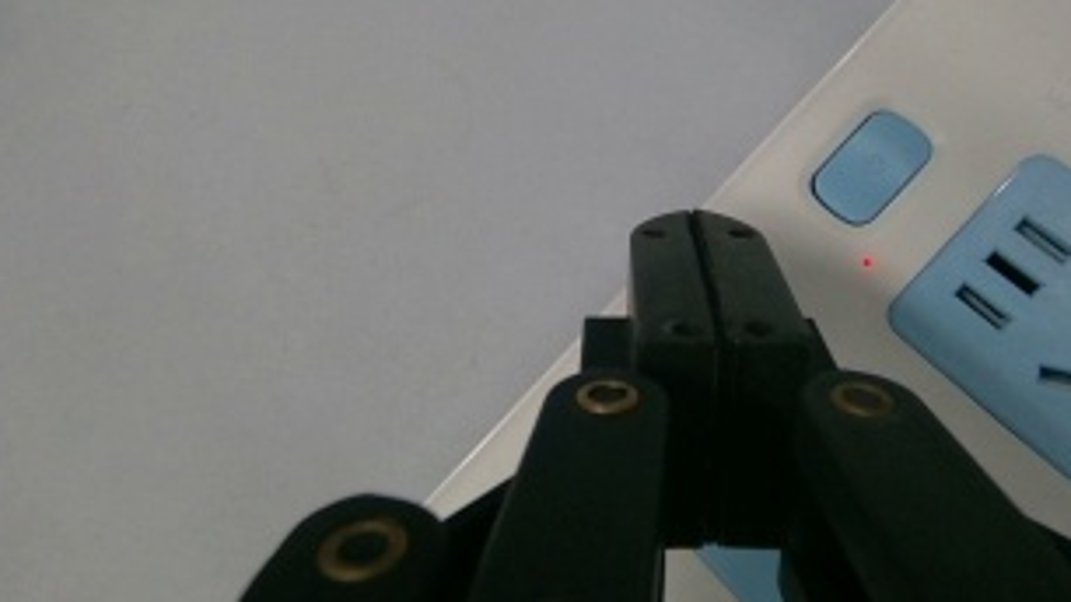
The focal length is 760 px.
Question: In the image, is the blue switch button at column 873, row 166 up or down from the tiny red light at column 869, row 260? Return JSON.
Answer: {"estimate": "up"}

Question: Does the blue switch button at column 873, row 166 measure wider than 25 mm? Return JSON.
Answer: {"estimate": false}

